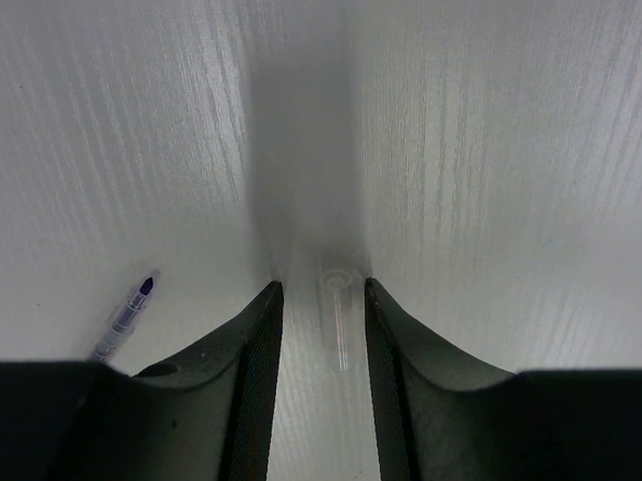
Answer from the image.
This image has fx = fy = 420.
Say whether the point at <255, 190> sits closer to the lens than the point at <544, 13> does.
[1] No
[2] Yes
[1]
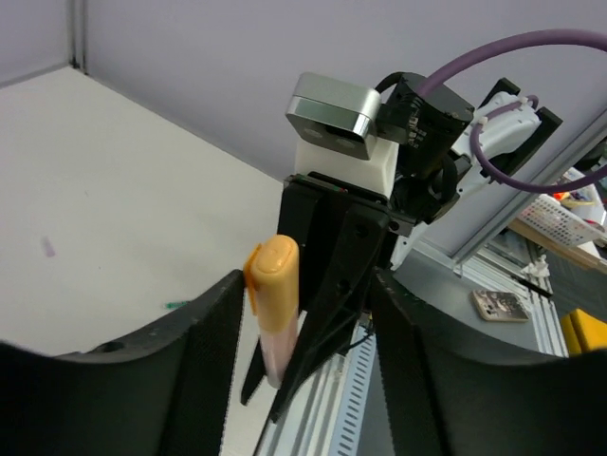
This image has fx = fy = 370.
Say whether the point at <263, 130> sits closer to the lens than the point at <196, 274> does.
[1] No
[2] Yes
[1]
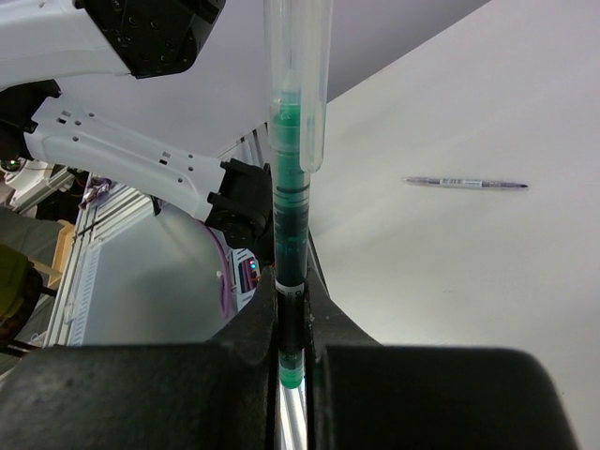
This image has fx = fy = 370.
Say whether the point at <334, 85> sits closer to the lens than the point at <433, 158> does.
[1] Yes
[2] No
[2]
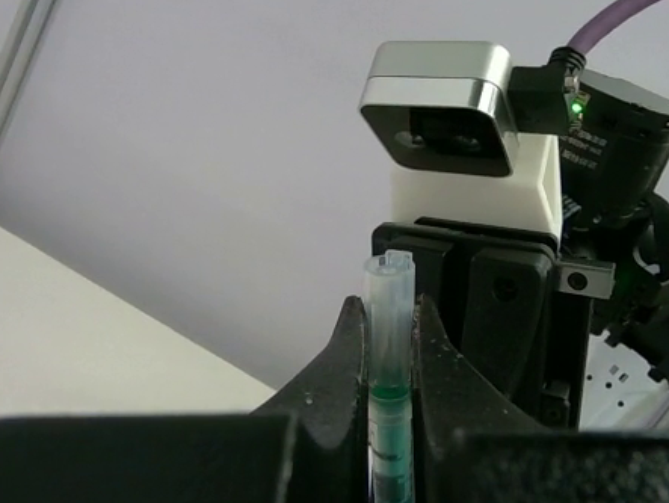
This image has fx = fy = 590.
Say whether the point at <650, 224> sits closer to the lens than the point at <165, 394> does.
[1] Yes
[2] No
[1]
